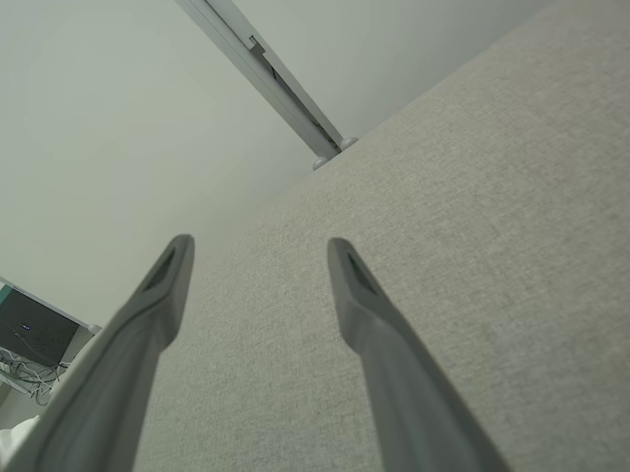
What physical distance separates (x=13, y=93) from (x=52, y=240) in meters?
0.39

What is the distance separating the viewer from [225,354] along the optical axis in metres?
0.29

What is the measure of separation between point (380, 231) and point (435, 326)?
8.8 cm

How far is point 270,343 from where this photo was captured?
0.856 feet

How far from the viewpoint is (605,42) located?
0.25 m

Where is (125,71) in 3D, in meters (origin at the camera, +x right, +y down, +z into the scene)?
(-0.349, -0.306, 0.578)

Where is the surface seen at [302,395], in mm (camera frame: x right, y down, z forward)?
(-8, 100, 215)

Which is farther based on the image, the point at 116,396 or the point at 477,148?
the point at 477,148

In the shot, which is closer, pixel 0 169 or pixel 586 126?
pixel 586 126

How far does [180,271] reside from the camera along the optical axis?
0.280 feet

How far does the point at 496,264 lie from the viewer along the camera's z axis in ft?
0.63

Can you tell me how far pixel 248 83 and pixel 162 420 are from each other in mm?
553

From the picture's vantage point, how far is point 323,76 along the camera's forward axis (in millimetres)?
615

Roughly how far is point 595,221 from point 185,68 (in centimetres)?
62.4

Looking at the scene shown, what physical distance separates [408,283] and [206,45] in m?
0.56

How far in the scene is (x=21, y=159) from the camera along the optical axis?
66.0 centimetres

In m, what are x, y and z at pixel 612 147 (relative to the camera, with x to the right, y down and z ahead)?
(0.156, -0.046, 0.196)

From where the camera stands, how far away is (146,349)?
0.07 meters

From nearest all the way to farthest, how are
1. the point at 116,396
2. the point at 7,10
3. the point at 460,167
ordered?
the point at 116,396 < the point at 460,167 < the point at 7,10

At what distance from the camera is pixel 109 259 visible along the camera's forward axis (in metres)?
0.87

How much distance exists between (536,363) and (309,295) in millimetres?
147

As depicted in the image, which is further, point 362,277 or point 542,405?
point 542,405

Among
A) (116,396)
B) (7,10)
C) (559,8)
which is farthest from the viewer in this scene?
(7,10)
